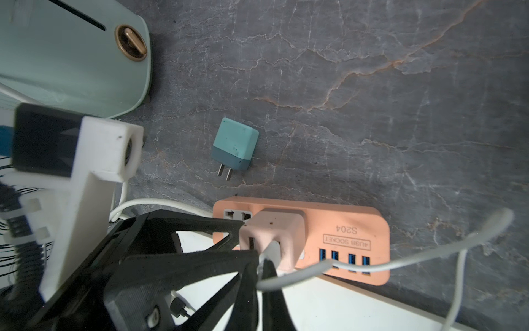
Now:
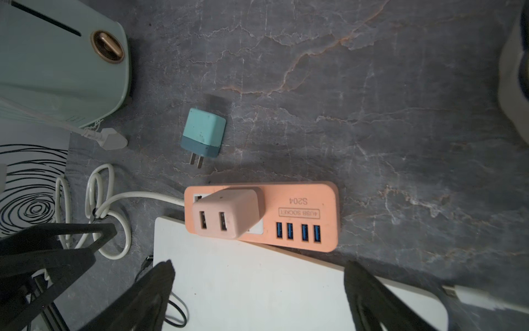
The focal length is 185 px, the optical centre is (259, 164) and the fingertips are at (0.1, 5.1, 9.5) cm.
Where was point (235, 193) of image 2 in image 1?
[284, 218]
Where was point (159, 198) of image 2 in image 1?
[181, 208]
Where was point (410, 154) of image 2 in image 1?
[465, 188]
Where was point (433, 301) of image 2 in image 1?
out of view
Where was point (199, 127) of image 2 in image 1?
[233, 139]
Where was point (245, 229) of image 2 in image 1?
[297, 258]
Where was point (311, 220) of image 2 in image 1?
[360, 251]
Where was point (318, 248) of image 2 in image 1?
[367, 280]
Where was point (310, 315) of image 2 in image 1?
out of view
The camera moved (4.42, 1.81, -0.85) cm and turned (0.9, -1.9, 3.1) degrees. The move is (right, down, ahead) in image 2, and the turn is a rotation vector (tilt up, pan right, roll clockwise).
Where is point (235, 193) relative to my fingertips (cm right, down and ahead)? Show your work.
Match in image 1: (284, 218)
Lens distortion: small
Without the rotation = (284, 218) rotated by (-0.9, 1.9, -3.1) degrees = (293, 220)
Disparity in x = 293 - 235 = 58 px
Pixels from centre = 293 - 259 = 34 px
Depth = (focal length * move right - pixels from centre * move ahead) / disparity = (185 * 4.42 - 34 * (-0.85)) / 58 = (817.7 - (-28.9)) / 58 = 846.6 / 58 = 14.6 cm
Right of the camera ≈ -1.9 cm
Down from the camera ≈ 2.1 cm
Offset = (right, down, depth) - fingertips = (-1.9, 2.1, 14.6) - (0.1, 5.1, 9.5) = (-2.0, -3.0, 5.1) cm
Would closing now pinch that exact spot? no
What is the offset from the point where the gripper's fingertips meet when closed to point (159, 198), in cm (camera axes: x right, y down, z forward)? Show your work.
Match in image 1: (181, 208)
Lens distortion: small
Without the rotation = (181, 208) rotated by (-0.9, 1.9, -3.1) degrees = (190, 214)
Disparity in x = 190 - 159 = 31 px
Pixels from centre = 190 - 259 = -69 px
Depth = (focal length * move right - pixels from centre * move ahead) / disparity = (185 * 4.42 - (-69) * (-0.85)) / 31 = (817.7 - 58.65) / 31 = 759.05 / 31 = 24.5 cm
Right of the camera ≈ -13.1 cm
Down from the camera ≈ 4.2 cm
Offset = (right, down, depth) - fingertips = (-13.1, 4.2, 24.5) - (0.1, 5.1, 9.5) = (-13.2, -0.9, 15.0) cm
Would closing now pinch that exact spot? no
